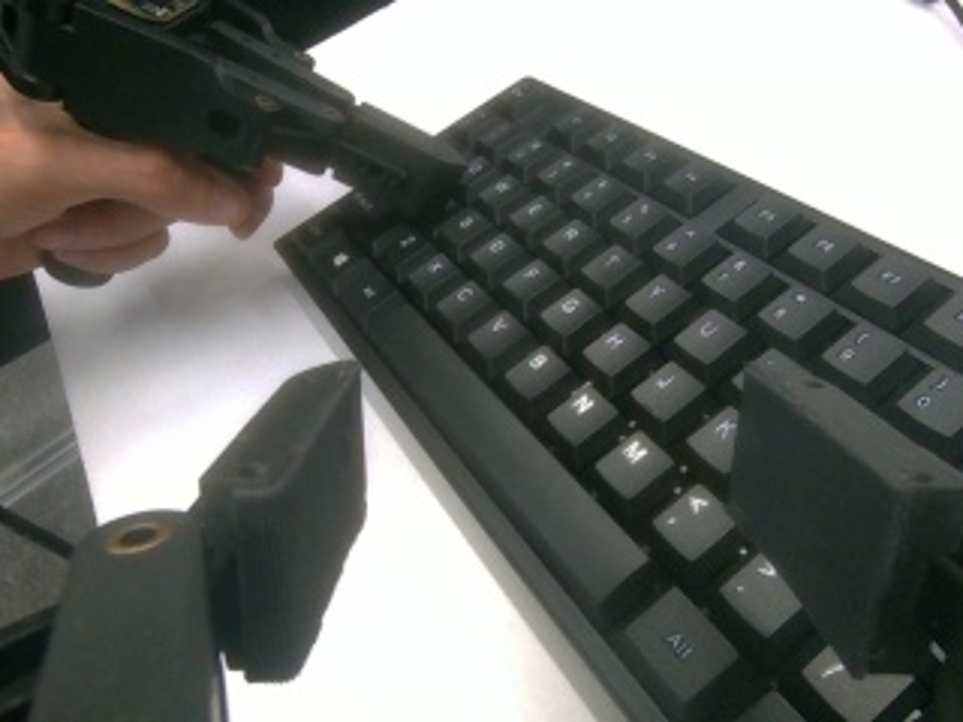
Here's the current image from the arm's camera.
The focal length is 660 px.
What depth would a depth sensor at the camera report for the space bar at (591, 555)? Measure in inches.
5.5 inches.
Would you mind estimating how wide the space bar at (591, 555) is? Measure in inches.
0.6 inches.
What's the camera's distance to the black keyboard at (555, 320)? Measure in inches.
7.1 inches.
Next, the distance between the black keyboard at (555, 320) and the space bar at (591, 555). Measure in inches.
2.6 inches.
